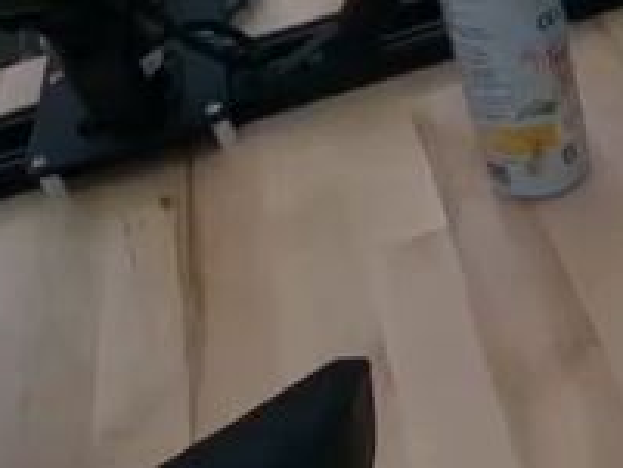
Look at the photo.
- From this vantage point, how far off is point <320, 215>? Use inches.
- 22.6 inches
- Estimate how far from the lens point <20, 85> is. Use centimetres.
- 80.4 centimetres
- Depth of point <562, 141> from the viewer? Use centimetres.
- 49.2 centimetres
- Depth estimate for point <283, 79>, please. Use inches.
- 26.0 inches
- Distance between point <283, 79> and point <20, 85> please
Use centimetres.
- 23.8 centimetres
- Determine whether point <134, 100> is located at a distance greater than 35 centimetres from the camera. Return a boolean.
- true
